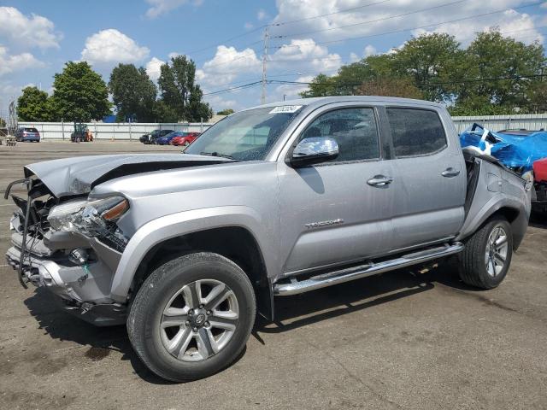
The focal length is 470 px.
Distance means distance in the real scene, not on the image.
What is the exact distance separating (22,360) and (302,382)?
200 centimetres

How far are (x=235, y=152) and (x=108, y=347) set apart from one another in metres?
1.81

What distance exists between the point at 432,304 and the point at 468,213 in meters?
0.96

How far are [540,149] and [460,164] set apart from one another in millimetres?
5799

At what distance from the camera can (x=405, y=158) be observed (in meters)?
4.15

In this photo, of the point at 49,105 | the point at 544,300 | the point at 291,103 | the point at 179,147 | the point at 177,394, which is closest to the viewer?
the point at 177,394

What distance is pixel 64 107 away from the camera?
66750 millimetres

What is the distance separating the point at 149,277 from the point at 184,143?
47.3 metres

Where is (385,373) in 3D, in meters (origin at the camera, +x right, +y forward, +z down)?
(0.76, 3.22, 1.15)

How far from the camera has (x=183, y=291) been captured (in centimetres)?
298

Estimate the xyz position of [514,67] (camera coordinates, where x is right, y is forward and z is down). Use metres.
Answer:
(33.61, 65.88, -19.16)

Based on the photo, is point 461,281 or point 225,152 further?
point 461,281

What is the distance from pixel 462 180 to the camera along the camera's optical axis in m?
4.54

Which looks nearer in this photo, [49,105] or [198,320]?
[198,320]

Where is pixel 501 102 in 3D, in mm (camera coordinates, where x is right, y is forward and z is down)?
(32242, 66750, -14457)

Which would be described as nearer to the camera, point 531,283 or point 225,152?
point 225,152

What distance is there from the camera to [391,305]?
4.51 meters

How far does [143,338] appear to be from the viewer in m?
2.84

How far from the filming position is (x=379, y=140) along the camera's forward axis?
159 inches

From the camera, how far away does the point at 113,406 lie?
9.23 feet

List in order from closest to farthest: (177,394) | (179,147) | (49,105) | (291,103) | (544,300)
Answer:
1. (177,394)
2. (291,103)
3. (544,300)
4. (179,147)
5. (49,105)

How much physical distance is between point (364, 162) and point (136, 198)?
1.91 m

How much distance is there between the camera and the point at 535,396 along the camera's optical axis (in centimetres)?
296
